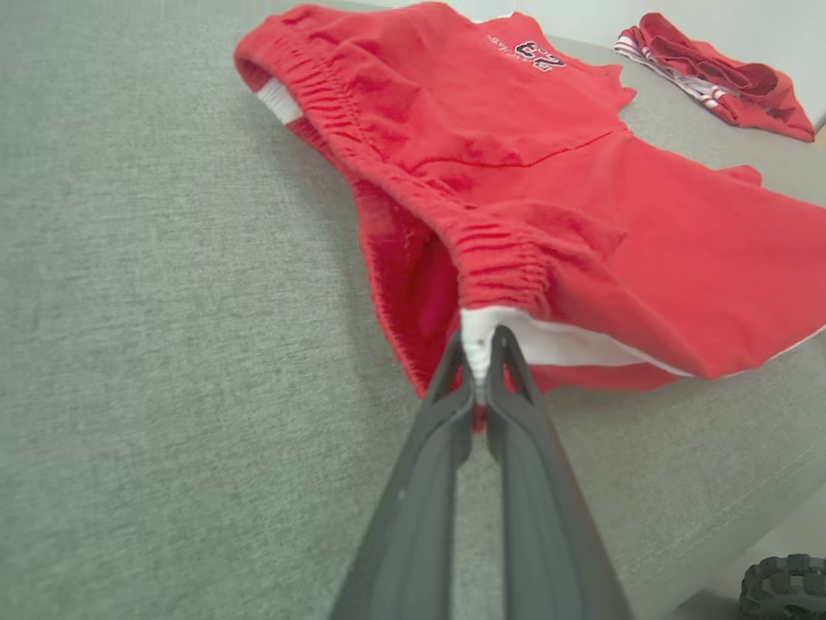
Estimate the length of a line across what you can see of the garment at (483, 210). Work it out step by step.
True span ≈ 28.2 cm
Edge pixels: (244, 79), (762, 362)
Span in the image = √((762 − 244)² + (362 − 79)²) = 590 px
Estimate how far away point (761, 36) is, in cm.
81.5
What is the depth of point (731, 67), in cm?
40.8
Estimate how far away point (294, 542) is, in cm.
11.4
